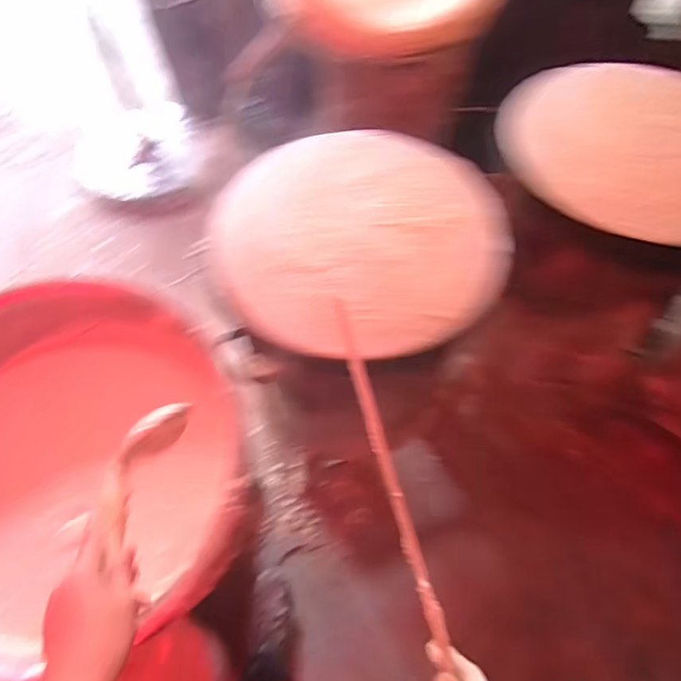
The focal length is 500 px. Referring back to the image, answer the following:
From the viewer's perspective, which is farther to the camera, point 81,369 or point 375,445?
point 81,369

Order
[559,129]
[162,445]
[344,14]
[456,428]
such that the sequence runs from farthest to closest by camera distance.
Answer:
1. [456,428]
2. [344,14]
3. [559,129]
4. [162,445]

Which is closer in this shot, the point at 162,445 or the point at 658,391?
the point at 162,445

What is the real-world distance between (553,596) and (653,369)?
0.597 meters

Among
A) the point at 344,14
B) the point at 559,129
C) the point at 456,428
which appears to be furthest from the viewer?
the point at 456,428

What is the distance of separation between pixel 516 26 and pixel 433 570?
152.9 centimetres

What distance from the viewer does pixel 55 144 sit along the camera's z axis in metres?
2.000

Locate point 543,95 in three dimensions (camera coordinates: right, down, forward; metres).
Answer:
(0.321, -0.388, 0.794)

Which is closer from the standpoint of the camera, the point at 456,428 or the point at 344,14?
the point at 344,14

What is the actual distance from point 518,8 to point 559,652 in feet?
5.443

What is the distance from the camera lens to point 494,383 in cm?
136.1

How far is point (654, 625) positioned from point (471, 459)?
54.6 centimetres

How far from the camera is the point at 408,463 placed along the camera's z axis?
1315 millimetres

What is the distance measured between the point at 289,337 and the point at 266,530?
827mm

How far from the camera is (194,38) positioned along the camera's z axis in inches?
71.00

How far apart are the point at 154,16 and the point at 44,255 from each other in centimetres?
95.8

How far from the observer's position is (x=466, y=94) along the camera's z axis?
156.4cm

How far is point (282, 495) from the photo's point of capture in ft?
4.313

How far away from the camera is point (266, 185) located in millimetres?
680

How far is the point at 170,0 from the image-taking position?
1.728 m

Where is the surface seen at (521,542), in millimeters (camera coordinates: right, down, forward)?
(466, 520, 1292)

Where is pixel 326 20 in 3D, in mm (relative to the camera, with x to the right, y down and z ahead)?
(-27, -590, 923)

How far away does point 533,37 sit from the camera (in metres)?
1.421
